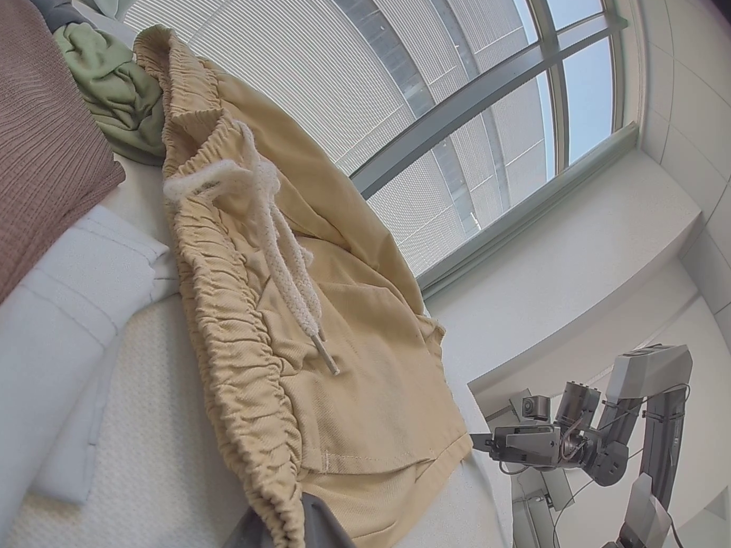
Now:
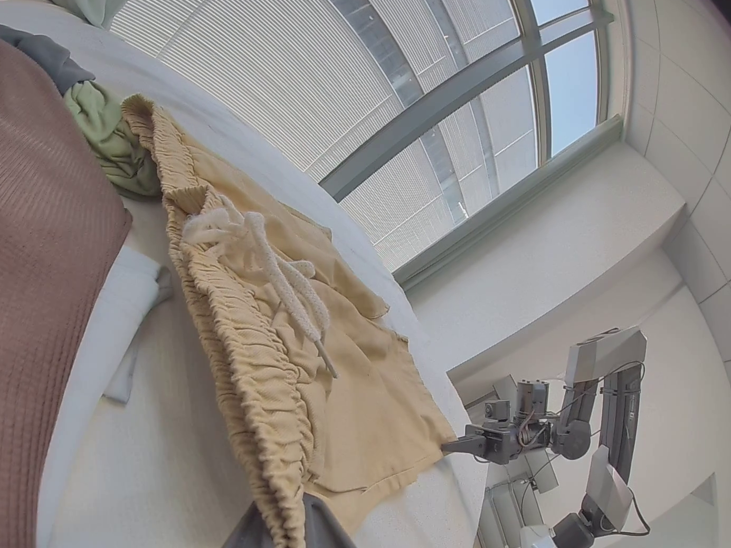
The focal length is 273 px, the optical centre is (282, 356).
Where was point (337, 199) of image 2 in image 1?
hidden
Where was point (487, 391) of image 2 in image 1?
[504, 405]
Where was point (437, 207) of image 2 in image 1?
[448, 218]
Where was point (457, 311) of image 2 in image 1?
[472, 325]
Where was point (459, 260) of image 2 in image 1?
[472, 273]
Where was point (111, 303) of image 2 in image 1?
[55, 292]
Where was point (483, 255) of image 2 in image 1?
[496, 266]
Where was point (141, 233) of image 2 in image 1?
[138, 201]
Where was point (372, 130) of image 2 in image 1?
[384, 139]
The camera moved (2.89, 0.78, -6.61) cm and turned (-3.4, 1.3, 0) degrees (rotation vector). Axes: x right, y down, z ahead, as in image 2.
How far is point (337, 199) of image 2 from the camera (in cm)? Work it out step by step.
Same point in image 1: hidden, so can't triangulate
Estimated depth ≈ 135.0 cm
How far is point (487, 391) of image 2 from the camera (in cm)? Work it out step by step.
Same point in image 1: (504, 405)
Lens distortion: too large to triangulate
Estimated depth ≈ 217.8 cm
